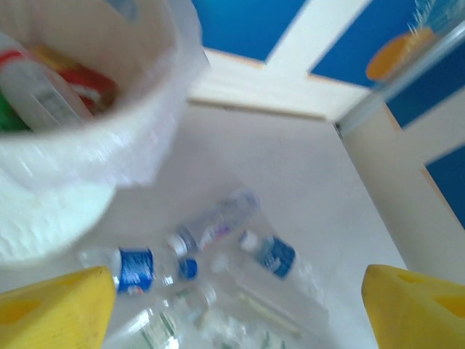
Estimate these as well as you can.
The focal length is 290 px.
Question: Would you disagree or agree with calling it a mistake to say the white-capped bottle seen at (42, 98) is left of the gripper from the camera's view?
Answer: disagree

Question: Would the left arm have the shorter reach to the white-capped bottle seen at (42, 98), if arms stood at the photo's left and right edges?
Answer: yes

